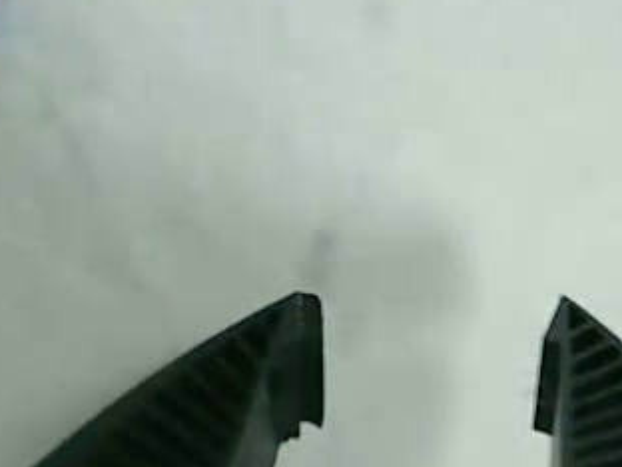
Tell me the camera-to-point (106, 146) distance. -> 14.4 centimetres
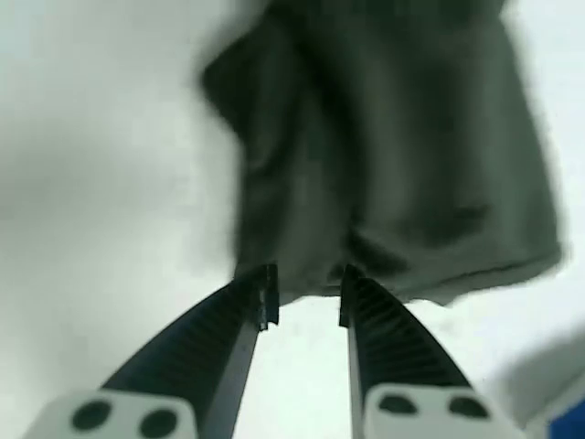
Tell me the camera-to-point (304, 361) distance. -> 20.7 centimetres
